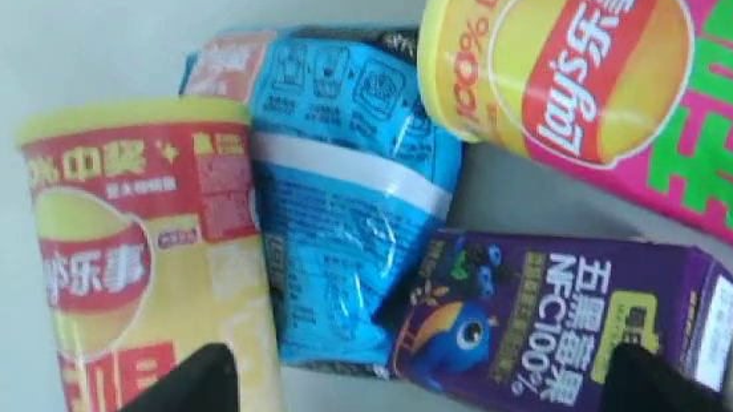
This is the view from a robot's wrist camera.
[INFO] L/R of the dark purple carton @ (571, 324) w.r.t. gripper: Right.
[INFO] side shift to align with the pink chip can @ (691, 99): 6 cm to the right.
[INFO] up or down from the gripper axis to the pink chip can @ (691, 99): Up.
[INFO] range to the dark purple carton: 16 cm.
